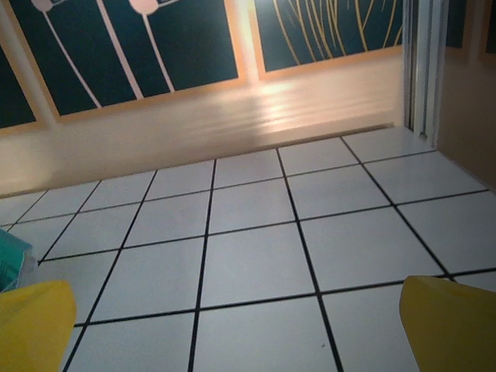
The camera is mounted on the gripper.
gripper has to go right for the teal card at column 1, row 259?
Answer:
no
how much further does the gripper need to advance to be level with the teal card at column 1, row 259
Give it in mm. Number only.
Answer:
156
